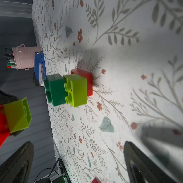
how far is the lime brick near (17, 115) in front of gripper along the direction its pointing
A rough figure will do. Estimated 3 cm.
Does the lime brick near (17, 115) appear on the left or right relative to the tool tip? Left!
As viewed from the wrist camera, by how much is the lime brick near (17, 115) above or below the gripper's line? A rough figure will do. I'd say 1 cm up.
